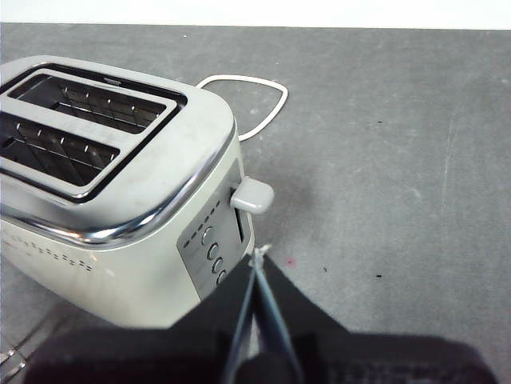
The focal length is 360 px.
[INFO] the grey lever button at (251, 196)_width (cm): 2.9
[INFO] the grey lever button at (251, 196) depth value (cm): 27.6
